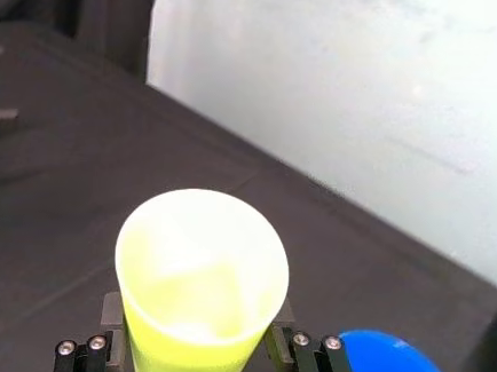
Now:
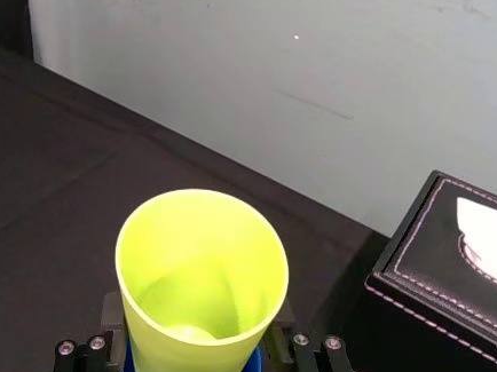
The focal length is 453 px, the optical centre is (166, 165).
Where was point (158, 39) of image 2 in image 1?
[268, 76]
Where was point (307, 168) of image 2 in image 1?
[411, 219]
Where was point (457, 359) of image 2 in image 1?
out of view
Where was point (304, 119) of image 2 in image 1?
[414, 170]
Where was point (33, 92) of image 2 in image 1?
[162, 118]
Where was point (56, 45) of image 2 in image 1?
[161, 72]
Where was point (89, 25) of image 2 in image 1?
[198, 57]
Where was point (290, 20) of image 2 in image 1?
[413, 71]
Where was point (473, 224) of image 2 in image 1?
out of view
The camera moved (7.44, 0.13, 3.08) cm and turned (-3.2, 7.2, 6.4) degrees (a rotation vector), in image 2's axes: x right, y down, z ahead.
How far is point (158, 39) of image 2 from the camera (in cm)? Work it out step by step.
Match in image 1: (268, 76)
Lens distortion: small
Without the rotation = (268, 76) rotated by (3.2, -7.2, -6.4) degrees = (199, 44)
Shift in x = 199 - 158 = 41 px
Pixels from centre = 199 - 166 = 33 px
Depth = (focal length * move right - pixels from centre * move ahead) / shift = (453 * 7.44 - 33 * 3.08) / 41 = (3370.32 - 101.64) / 41 = 3268.68 / 41 = 79.7 cm
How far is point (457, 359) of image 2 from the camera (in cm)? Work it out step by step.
Match in image 1: out of view, so can't triangulate
Estimated depth ≈ 22.8 cm
